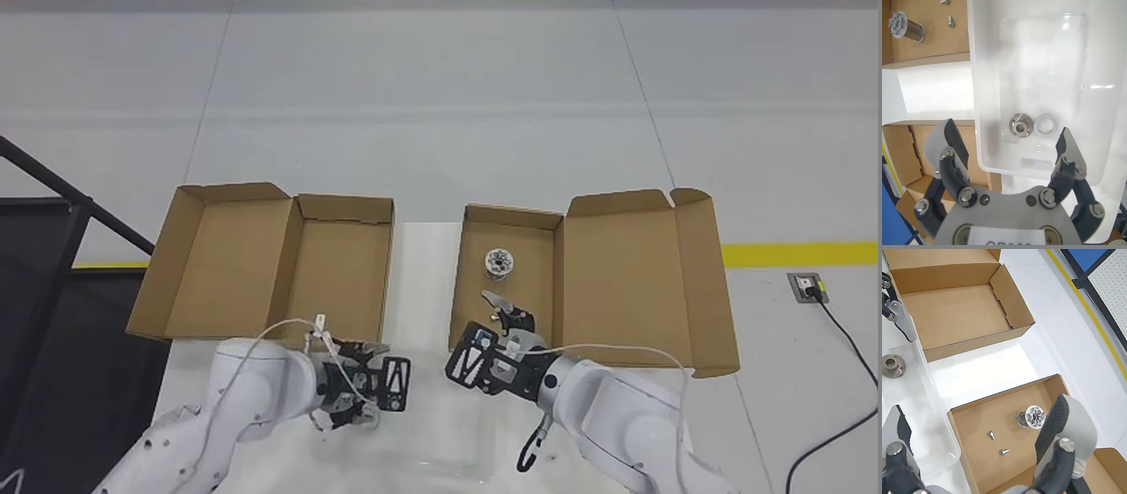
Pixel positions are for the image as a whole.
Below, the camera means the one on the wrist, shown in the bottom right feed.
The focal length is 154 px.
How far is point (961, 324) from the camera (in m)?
0.428
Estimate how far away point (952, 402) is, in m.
0.371
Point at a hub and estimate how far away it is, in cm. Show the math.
Pixel: (891, 366)
Edge pixels: (891, 354), (891, 378)
Size in pixels = 378 − 354 = 24 px
Physical size ≈ 5.3 cm
Distance from the camera = focal length × physical size ÷ size in pixels = 154 × 5.3 ÷ 24 = 34.0 cm
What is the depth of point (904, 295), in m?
0.400
